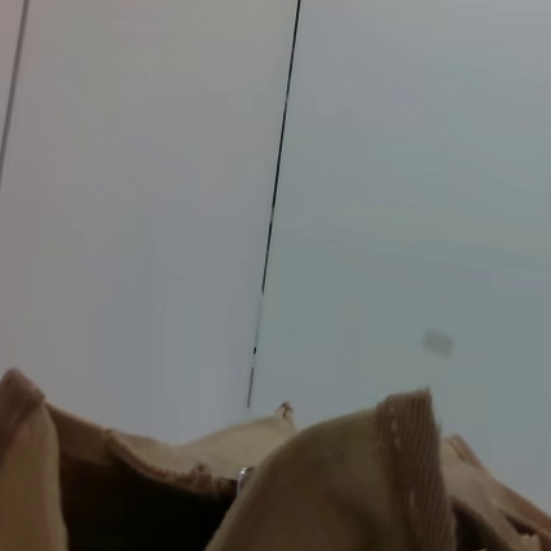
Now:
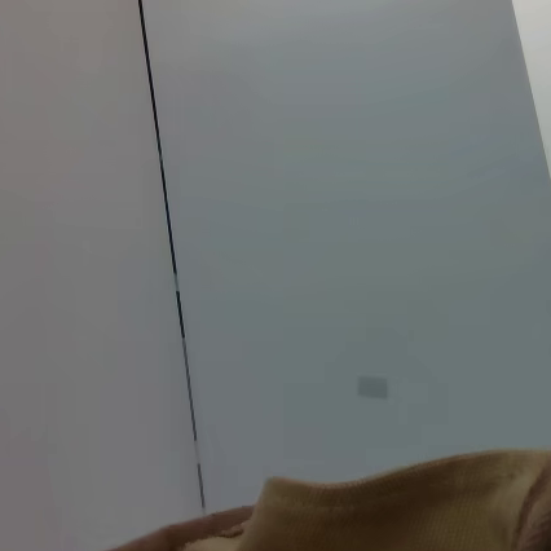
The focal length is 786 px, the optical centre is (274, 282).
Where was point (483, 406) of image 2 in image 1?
[539, 388]
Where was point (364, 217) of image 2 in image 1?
[475, 181]
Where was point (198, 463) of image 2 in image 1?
[252, 367]
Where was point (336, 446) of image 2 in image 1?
[388, 387]
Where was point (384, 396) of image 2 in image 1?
[447, 354]
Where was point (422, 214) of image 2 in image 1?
[534, 193]
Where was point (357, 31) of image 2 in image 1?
out of view
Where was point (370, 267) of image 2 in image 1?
[468, 230]
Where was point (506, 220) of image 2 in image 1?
out of view
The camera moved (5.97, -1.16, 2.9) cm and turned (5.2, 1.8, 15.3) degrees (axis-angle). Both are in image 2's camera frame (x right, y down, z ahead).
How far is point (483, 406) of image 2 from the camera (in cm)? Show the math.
Same point in image 1: (539, 388)
Lens distortion: small
Without the rotation = (539, 388) rotated by (-5.2, -1.8, -15.3) degrees = (543, 388)
Disparity in x = 543 - 483 = 60 px
Pixels from centre = 543 - 274 = 269 px
Depth = (focal length * move right - pixels from centre * move ahead) / disparity = (786 * 5.97 - 269 * 2.9) / 60 = (4692.42 - 780.1) / 60 = 3912.32 / 60 = 65.2 cm
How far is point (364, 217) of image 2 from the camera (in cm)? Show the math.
Same point in image 1: (475, 181)
Lens distortion: small
Without the rotation = (475, 181) rotated by (-5.2, -1.8, -15.3) degrees = (424, 207)
Disparity in x = 424 - 364 = 60 px
Pixels from centre = 424 - 274 = 150 px
Depth = (focal length * move right - pixels from centre * move ahead) / disparity = (786 * 5.97 - 150 * 2.9) / 60 = (4692.42 - 435) / 60 = 4257.42 / 60 = 71.0 cm
